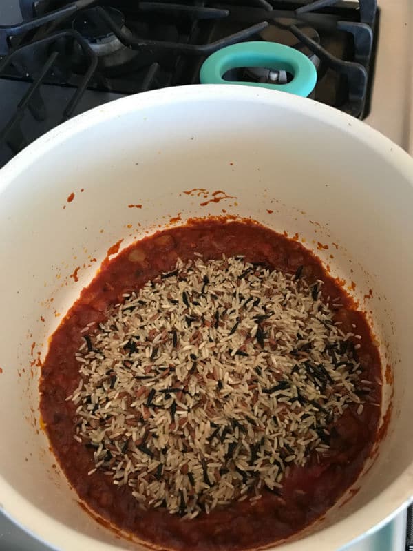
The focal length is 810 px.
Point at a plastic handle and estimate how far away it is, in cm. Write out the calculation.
Pixel: (261, 59)
Edge pixels: (205, 60), (315, 71)
Size in the image = √((315 - 205)² + (71 - 60)²) = 111 px
Real size ≈ 9.1 cm
Distance from the camera = focal length × real size / size in the image = 810 × 9.1 / 111 = 66.4 cm
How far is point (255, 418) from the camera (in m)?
0.636
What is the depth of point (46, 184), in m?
0.635
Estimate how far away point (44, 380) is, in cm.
66.9
